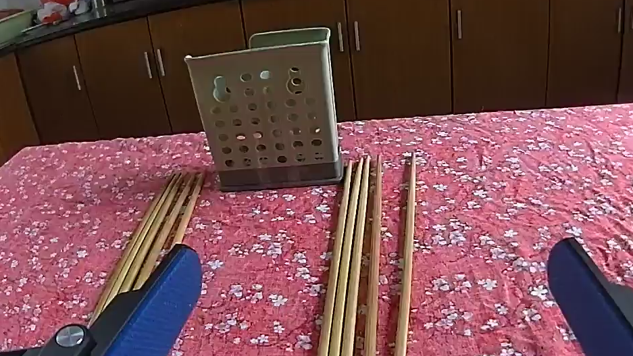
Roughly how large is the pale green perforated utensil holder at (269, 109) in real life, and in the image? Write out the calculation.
True size ~ 15.6 cm
Edges: (255, 35), (271, 188)
Size in the image = sqrt((271 - 255)**2 + (188 - 35)**2) = 154 px
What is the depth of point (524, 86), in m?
1.625
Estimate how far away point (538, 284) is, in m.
0.261
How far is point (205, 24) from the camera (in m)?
1.408
